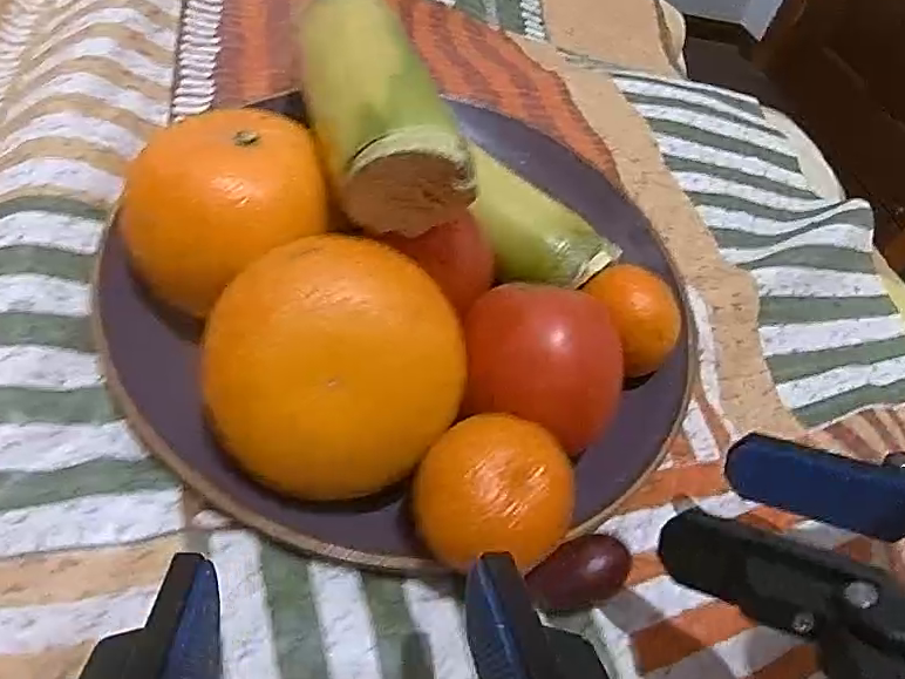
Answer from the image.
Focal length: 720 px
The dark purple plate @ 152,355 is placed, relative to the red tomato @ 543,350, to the left in this shot.
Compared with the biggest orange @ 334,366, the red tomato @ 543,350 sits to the right in the photo.
